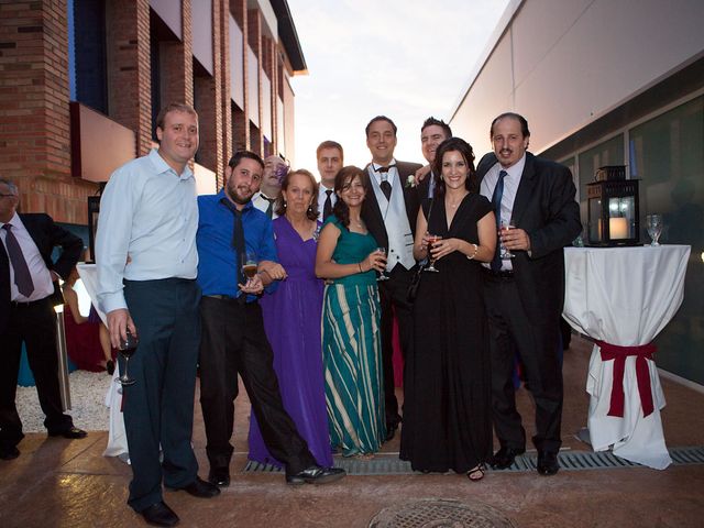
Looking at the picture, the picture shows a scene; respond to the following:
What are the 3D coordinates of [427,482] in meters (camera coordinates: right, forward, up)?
(0.46, 3.11, -1.32)

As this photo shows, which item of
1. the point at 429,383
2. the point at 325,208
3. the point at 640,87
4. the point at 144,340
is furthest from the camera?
the point at 640,87

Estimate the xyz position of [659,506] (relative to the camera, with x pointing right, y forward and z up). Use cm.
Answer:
(163, 272, -129)

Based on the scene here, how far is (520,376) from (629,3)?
4.19 metres

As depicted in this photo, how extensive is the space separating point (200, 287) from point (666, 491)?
2.90 metres

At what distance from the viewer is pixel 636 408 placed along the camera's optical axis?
338 centimetres

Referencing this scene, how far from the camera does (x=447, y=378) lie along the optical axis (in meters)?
3.14

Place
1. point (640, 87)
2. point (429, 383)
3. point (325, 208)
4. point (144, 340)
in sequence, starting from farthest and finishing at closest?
point (640, 87), point (325, 208), point (429, 383), point (144, 340)

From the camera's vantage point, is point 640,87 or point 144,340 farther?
point 640,87

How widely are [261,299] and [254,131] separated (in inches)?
627

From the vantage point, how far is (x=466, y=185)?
3268 mm

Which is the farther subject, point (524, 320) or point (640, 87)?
point (640, 87)

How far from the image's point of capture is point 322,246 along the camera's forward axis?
3.41 metres

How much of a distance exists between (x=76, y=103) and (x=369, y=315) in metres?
5.19

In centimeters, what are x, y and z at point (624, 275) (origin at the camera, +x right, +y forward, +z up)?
(176, 331, -7)

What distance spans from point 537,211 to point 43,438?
13.4 ft

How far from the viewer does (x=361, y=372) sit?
3484mm

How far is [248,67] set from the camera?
16781 millimetres

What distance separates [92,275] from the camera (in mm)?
3580

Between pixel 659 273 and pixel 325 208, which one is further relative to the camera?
pixel 325 208

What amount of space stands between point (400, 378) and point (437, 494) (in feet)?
8.84

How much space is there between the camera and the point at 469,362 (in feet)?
10.2

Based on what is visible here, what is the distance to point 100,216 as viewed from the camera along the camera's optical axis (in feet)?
8.59
